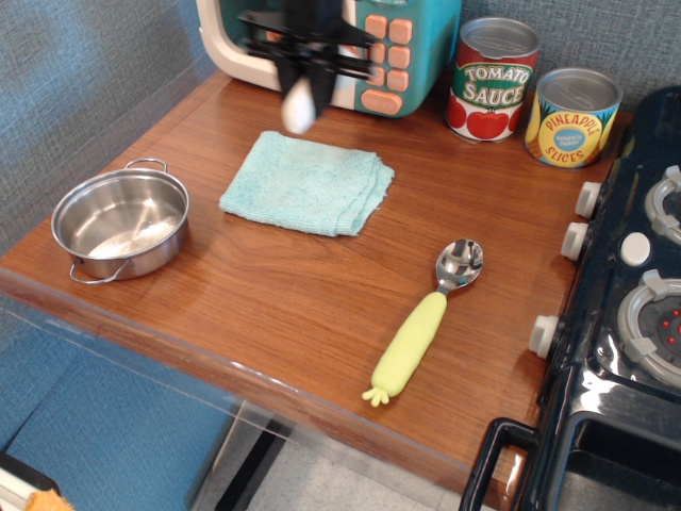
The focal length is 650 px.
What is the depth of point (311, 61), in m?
0.46
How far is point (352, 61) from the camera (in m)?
0.45
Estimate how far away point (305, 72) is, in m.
0.49
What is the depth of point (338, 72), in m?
0.46
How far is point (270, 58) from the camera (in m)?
0.48
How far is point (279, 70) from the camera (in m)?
0.47
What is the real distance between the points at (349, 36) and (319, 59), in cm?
2.6
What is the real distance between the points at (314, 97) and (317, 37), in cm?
4.6
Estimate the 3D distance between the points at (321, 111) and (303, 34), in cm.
5.9
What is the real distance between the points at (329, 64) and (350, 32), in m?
0.03
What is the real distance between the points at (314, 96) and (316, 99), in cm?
0.3
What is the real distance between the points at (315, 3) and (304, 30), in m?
0.02
